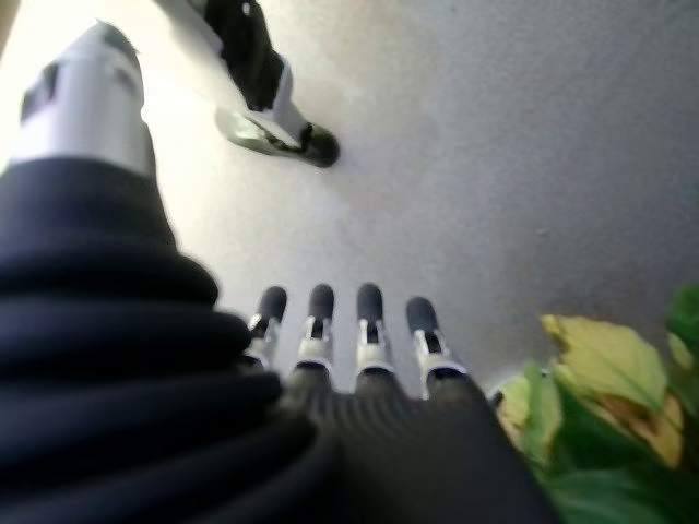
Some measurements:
The point at column 425, row 288 — depth in m? Round it. Number only.
=> 0.55
Compute the norm of the vector from the point at column 235, row 293 to the point at column 540, row 147. Give it in m. Round it. Number only.
=> 0.54
distance camera the point at column 300, row 217
Give it in m. Round it. Number only.
=> 0.53
what is distance of the point at column 434, row 228 to the camera
Give it in m. Round it. Number only.
=> 0.53
please estimate depth for the point at column 235, row 293
Give it in m. Round it. Number only.
=> 0.55
